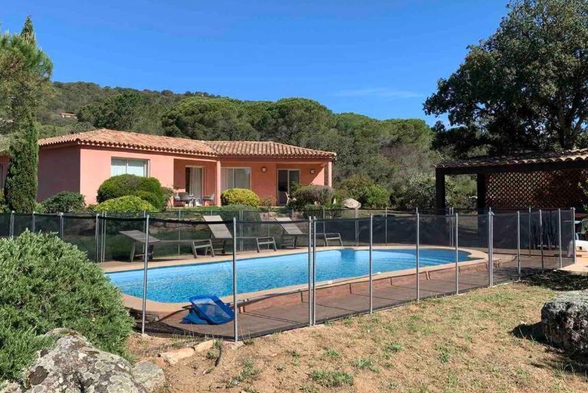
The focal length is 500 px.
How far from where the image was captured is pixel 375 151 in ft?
121

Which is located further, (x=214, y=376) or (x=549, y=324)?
(x=549, y=324)

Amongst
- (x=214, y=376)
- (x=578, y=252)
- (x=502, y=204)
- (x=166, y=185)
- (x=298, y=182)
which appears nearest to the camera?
(x=214, y=376)

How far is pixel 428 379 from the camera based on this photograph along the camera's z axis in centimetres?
446

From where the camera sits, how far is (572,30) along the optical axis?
17.9 metres

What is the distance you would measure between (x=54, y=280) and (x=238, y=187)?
23076mm

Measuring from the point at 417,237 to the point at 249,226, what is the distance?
580 cm

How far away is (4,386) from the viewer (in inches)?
127

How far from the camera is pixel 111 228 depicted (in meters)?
9.49

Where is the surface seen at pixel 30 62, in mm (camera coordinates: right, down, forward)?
(-6803, -3449, 13045)

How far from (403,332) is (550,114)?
725 inches

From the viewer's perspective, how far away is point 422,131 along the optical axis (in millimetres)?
40821

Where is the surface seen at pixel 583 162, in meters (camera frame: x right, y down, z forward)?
(8.94, -1.06, 15.17)

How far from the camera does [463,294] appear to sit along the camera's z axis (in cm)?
808

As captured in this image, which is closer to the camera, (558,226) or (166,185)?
(558,226)

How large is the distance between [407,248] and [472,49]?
12943 mm

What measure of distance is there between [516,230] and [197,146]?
17.7 meters

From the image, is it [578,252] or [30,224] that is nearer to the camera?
[30,224]

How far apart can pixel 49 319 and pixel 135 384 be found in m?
0.84

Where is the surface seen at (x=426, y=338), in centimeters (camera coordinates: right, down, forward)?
(149, 159, 558)

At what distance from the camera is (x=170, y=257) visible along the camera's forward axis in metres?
10.9

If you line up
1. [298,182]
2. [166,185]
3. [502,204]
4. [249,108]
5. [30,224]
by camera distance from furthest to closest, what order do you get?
1. [249,108]
2. [298,182]
3. [166,185]
4. [502,204]
5. [30,224]

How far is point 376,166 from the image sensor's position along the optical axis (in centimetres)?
3365
